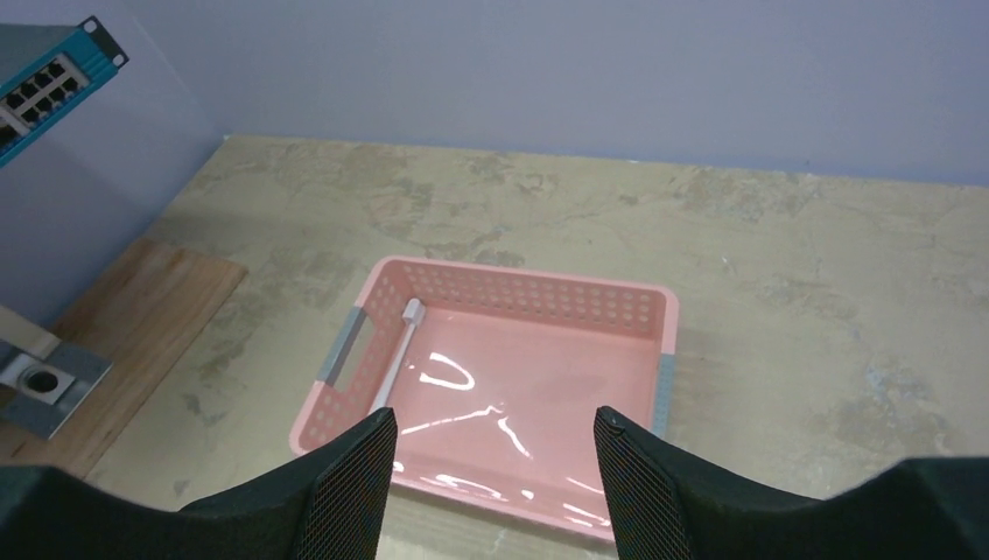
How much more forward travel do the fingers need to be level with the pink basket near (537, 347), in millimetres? About 259 mm, forward only.
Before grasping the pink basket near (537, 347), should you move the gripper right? Yes
